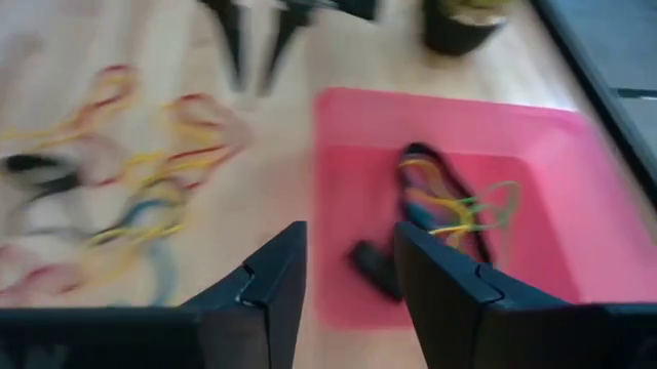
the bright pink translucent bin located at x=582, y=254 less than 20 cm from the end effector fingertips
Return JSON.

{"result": false}

